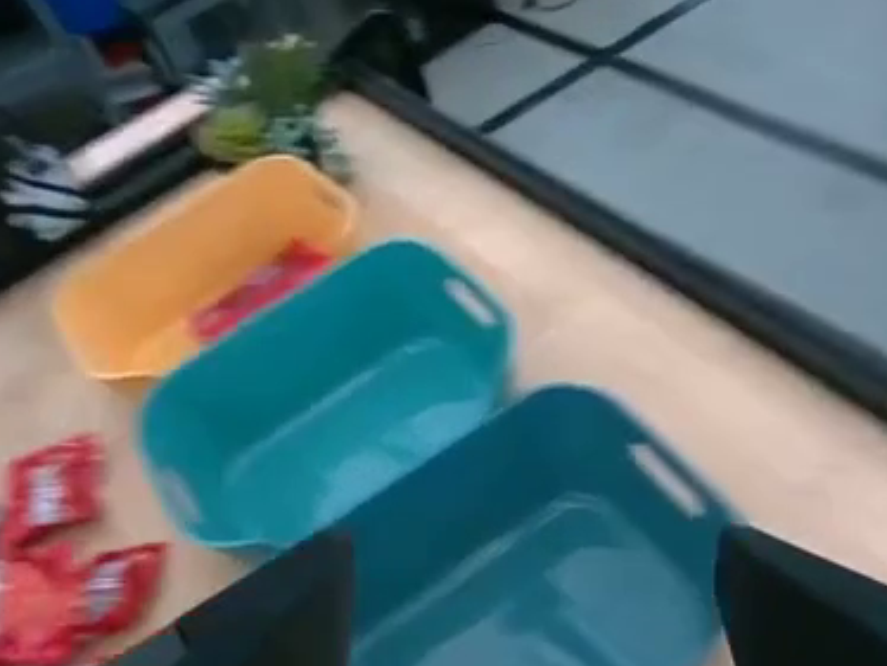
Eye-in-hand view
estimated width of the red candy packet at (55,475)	6.4 cm
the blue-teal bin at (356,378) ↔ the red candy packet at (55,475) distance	21.8 cm
